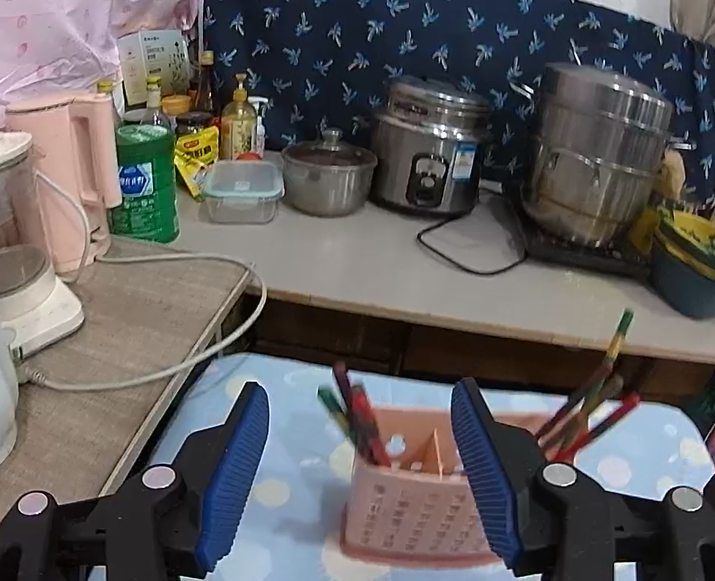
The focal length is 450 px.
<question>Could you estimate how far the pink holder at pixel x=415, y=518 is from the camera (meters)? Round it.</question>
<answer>about 0.31 meters</answer>
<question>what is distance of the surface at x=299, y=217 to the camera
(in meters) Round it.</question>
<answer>about 0.85 meters</answer>
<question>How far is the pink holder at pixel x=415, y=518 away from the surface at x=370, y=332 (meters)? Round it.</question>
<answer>about 0.51 meters</answer>
